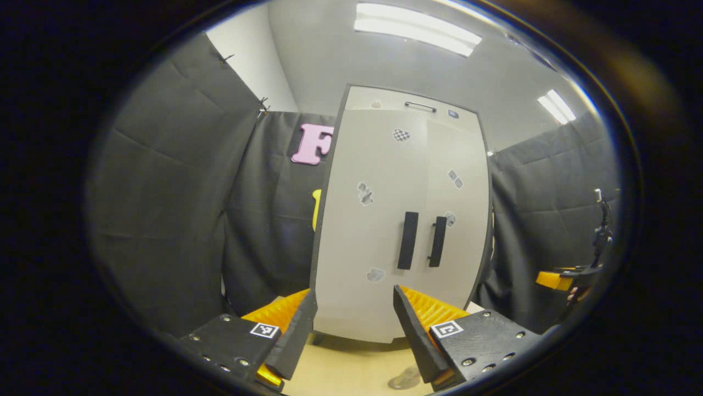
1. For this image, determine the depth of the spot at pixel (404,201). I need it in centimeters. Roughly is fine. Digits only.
46
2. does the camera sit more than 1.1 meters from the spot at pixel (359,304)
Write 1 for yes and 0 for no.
0
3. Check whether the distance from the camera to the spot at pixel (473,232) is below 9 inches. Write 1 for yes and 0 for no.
0
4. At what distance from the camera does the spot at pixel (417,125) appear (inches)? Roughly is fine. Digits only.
19
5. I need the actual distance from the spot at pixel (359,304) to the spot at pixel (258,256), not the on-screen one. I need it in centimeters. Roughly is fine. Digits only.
68
